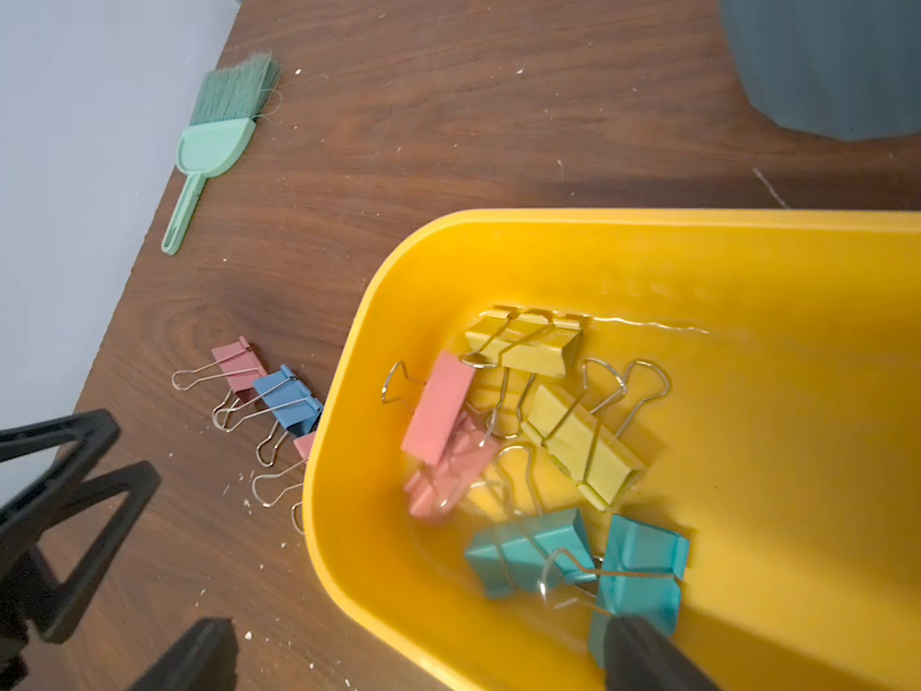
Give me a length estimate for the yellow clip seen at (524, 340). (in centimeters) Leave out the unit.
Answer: 5.4
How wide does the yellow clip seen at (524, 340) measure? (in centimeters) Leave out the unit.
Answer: 3.1
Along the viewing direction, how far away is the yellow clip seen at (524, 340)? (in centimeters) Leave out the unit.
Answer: 23.8
